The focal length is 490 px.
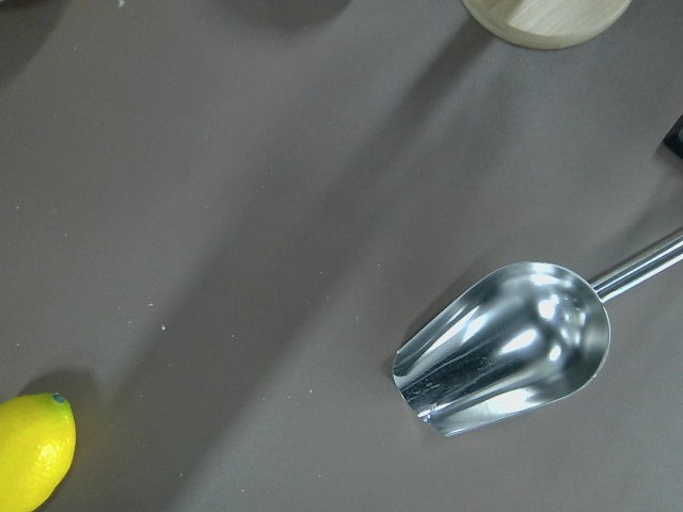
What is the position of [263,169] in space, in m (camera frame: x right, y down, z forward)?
(-0.060, -0.064, 0.368)

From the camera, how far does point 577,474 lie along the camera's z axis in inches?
14.23

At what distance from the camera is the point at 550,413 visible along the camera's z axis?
36.3 centimetres

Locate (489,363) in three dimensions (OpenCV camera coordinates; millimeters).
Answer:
(103, 77, 348)

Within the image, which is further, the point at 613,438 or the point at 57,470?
the point at 613,438

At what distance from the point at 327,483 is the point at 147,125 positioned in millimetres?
296

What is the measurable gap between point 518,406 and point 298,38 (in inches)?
12.33

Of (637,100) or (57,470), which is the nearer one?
(57,470)

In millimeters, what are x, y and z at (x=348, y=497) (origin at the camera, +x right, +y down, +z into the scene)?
(4, 177, 358)

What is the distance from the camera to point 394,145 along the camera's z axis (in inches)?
14.60

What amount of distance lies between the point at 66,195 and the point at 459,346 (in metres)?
0.308

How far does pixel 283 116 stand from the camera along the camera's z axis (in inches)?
14.59

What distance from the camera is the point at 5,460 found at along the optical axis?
305mm

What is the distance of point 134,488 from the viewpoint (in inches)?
14.04

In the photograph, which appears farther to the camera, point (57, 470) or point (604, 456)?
point (604, 456)

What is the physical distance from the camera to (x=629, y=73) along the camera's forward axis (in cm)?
37.6

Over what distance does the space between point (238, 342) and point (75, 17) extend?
27.5 centimetres

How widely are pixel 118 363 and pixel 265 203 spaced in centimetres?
15.8

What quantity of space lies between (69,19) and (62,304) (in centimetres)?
21.5

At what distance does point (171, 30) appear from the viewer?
0.372 meters

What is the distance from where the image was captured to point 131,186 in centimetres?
36.6
